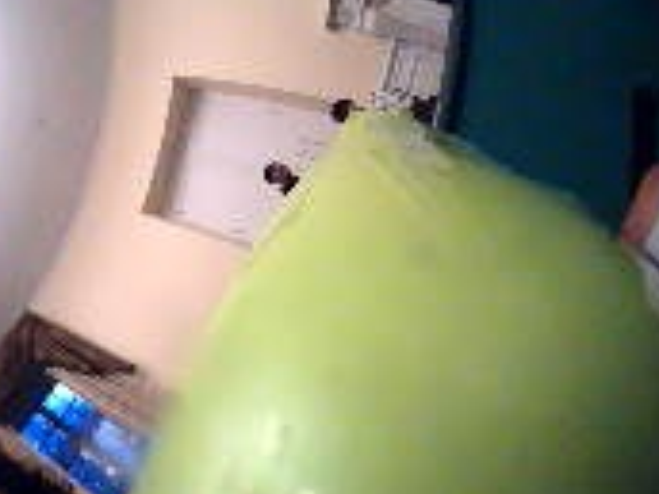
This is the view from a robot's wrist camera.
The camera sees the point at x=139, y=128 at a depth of 271 centimetres.
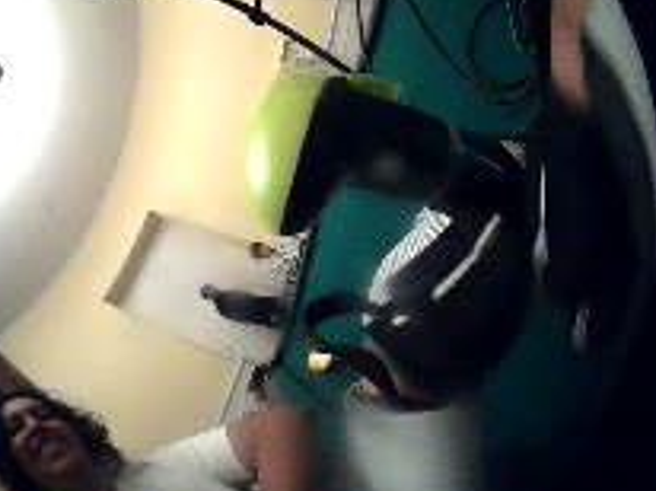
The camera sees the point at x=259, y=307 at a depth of 259 centimetres.
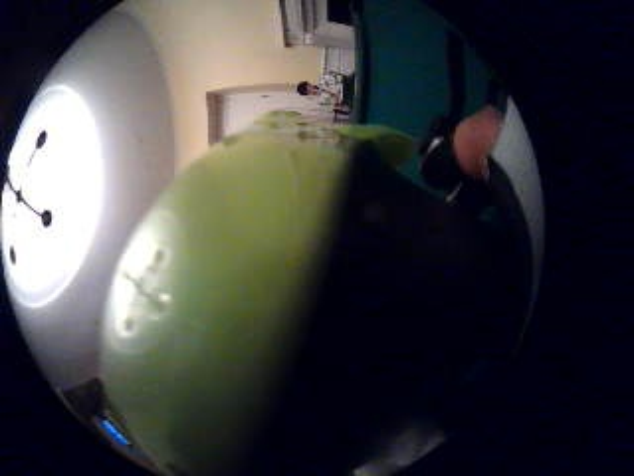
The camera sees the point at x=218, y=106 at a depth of 234 centimetres.
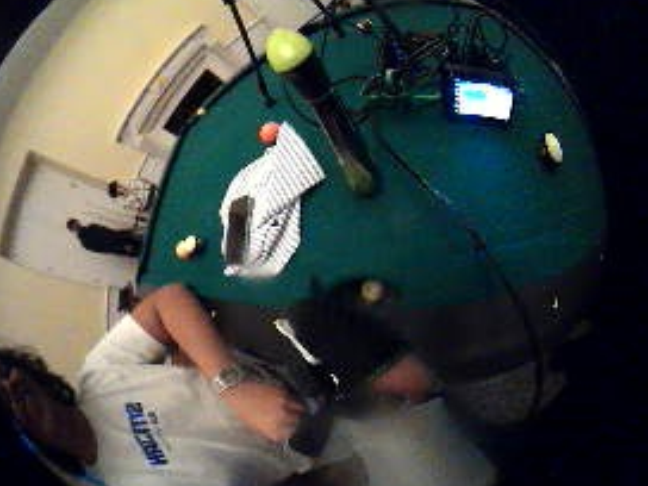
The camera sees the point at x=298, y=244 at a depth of 33 centimetres.
